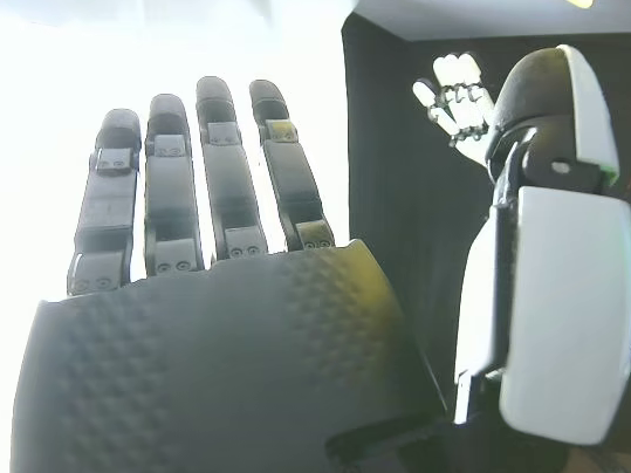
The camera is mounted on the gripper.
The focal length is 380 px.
Measured from the camera, the spot at 160,11 is 0.413 m away.
Measured from the camera, the spot at 48,0 is 0.340 m away.
Measured from the camera, the spot at 155,22 is 0.410 m away.
Measured from the camera, the spot at 9,21 is 0.322 m away.
Measured from the camera, the spot at 49,83 is 0.353 m away.
Measured from the camera, the spot at 21,33 is 0.329 m away.
The distance between the lens and the spot at 138,55 is 0.405 m.
distance from the spot at 9,21 to the spot at 155,22 is roughly 0.138 m
